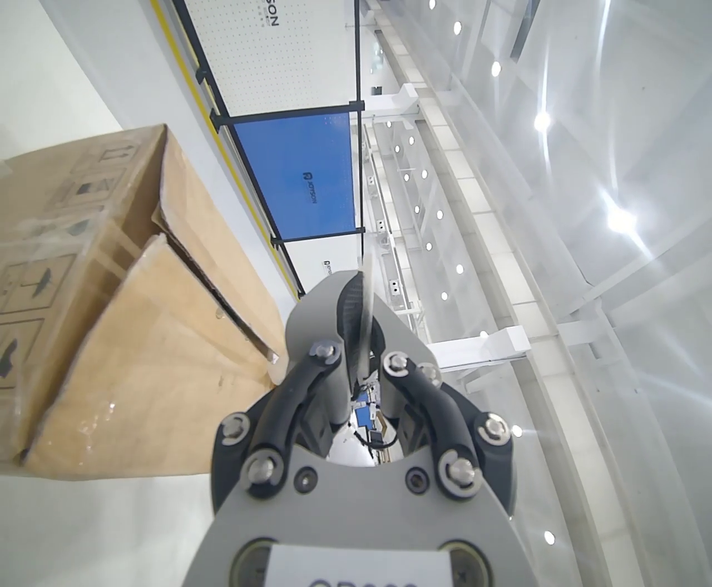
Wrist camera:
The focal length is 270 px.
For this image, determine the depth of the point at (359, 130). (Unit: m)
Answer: 2.205 meters
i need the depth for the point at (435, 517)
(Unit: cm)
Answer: 5.4 centimeters
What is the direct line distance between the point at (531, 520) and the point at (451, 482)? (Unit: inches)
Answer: 305.8 inches
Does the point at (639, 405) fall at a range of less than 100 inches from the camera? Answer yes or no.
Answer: no
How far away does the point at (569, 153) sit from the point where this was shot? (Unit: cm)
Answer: 465.5 centimeters
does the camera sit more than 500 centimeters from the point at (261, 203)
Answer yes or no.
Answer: no
